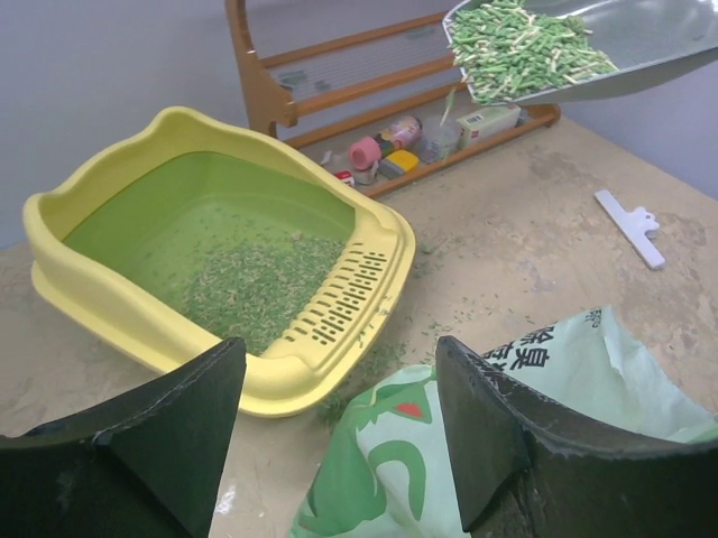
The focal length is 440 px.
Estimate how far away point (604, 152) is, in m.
0.729
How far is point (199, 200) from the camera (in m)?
0.610
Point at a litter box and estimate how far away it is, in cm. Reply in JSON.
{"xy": [198, 187], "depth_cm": 60.1}
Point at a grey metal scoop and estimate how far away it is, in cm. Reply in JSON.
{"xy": [656, 42], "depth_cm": 19.3}
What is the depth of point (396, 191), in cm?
65.5
